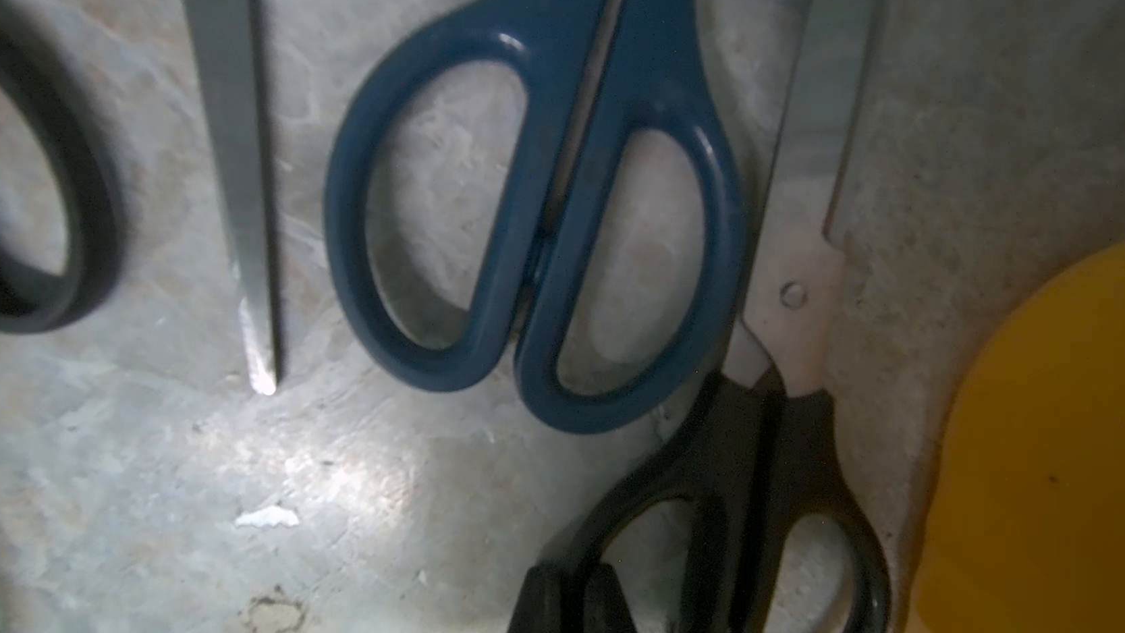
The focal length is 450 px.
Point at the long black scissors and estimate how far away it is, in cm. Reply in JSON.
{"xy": [748, 461], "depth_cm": 8.9}
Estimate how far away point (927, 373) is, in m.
0.10
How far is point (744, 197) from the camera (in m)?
0.09
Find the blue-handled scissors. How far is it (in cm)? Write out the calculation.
Position in the image: (532, 25)
Edges: (326, 232), (731, 150)
Apparent size = sqrt((731 - 326)**2 + (232 - 150)**2) = 413 px
Physical size ~ 6.8 cm
Depth = focal length * physical size / apparent size = 450 * 6.8 / 413 = 7.4 cm
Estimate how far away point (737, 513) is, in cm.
9.0
